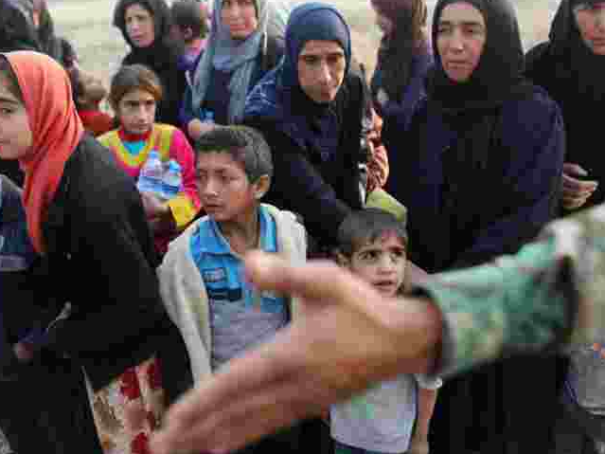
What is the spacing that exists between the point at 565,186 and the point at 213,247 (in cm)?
131

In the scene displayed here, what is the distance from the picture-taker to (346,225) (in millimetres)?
2174

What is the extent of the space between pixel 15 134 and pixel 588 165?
81.6 inches

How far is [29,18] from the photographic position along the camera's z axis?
4388 mm

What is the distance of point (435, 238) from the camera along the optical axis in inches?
91.5

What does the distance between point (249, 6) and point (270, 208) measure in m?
1.57

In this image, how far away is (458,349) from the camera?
0.80m

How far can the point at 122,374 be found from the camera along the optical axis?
216 centimetres

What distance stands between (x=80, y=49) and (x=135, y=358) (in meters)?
12.8

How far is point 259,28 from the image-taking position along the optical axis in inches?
135

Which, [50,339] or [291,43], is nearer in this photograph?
[50,339]

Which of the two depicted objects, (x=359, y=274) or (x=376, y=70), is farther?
(x=376, y=70)

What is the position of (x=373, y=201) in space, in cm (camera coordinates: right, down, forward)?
(26, -9, 247)

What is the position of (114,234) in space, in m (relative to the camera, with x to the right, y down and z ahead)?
(-0.57, 0.02, 1.94)

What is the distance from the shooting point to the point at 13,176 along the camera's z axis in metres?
3.44

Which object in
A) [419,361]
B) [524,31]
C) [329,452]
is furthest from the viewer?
[524,31]

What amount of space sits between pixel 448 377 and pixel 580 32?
4.69 ft

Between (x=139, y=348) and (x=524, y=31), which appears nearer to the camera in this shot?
(x=139, y=348)

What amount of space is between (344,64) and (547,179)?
87 centimetres

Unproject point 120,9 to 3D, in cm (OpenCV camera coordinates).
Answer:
(-123, -146, 435)

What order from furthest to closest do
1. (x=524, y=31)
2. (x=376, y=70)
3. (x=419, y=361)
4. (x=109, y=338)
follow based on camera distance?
1. (x=524, y=31)
2. (x=376, y=70)
3. (x=109, y=338)
4. (x=419, y=361)

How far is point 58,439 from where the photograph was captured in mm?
2402

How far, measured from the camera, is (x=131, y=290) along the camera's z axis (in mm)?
1994
